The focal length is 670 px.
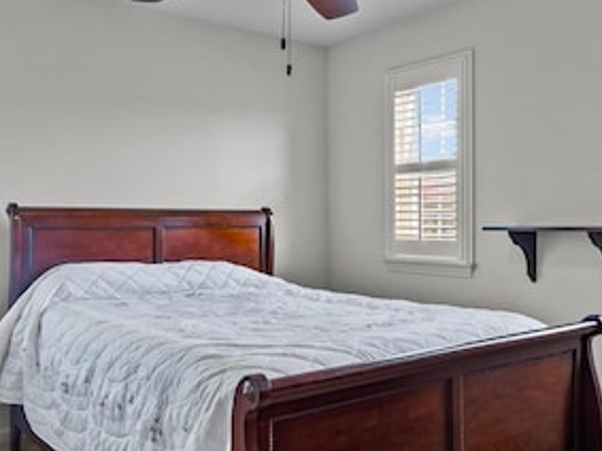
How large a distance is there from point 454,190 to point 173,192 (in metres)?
1.81

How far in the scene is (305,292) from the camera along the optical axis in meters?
3.84

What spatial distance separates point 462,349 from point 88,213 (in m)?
2.49

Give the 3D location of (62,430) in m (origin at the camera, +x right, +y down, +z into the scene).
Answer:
(-1.01, 0.87, 2.76)

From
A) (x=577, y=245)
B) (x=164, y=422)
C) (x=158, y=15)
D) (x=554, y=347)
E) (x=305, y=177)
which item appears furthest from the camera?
(x=305, y=177)

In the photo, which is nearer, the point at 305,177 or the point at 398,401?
the point at 398,401

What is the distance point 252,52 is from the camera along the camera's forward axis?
15.8 ft

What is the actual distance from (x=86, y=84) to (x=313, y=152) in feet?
6.03

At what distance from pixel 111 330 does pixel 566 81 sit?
2.69 m

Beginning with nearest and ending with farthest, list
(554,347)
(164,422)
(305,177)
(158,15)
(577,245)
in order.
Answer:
(164,422) → (554,347) → (577,245) → (158,15) → (305,177)

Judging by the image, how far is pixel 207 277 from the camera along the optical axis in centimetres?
389

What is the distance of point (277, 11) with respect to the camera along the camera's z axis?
435cm

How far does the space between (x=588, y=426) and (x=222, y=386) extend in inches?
66.8

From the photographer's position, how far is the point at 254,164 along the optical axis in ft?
15.8

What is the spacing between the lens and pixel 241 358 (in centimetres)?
202

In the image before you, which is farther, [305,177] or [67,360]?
[305,177]

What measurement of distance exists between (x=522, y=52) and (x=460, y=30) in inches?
18.9

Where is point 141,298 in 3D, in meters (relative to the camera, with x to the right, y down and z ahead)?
(-0.84, 0.39, 3.47)

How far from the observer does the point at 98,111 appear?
13.4 ft

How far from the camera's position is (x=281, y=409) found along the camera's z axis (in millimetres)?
1792

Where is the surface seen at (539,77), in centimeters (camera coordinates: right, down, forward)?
(131, -82, 380)

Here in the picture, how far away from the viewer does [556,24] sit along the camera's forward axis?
3.71 meters
